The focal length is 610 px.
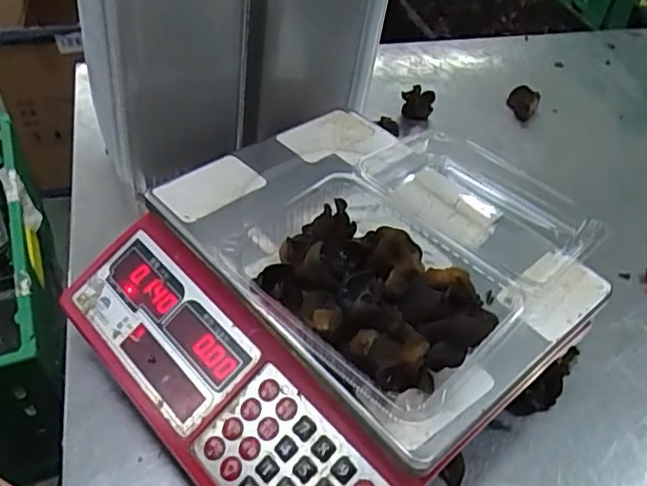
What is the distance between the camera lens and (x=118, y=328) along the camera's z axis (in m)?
0.456

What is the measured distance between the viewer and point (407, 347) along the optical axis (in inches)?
13.61

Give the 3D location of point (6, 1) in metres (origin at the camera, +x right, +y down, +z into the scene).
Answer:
(-0.829, -0.632, 1.593)

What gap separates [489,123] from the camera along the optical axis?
78.8cm

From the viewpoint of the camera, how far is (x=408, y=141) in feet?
1.744

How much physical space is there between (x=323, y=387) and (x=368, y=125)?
0.268 m

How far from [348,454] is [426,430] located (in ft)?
0.177

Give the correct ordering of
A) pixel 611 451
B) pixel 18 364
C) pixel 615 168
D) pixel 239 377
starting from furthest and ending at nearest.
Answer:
pixel 615 168 > pixel 18 364 > pixel 611 451 > pixel 239 377

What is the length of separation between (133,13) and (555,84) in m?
0.638

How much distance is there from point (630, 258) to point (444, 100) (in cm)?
30.8

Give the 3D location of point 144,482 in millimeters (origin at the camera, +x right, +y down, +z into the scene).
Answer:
(-127, 170, 429)

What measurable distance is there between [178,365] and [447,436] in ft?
0.638

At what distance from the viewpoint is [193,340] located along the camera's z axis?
437 mm

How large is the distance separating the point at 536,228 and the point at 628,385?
168 mm

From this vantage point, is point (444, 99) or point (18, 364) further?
point (444, 99)

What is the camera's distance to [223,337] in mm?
431

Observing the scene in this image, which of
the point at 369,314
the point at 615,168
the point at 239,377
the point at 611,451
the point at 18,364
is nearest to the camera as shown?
the point at 369,314

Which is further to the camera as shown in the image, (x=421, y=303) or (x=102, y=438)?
(x=102, y=438)

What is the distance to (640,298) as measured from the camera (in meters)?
0.587

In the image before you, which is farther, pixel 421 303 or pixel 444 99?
pixel 444 99

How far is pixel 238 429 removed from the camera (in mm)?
401

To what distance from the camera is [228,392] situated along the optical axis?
41.2 centimetres

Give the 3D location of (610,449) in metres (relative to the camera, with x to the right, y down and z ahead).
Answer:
(0.227, 0.163, 0.476)
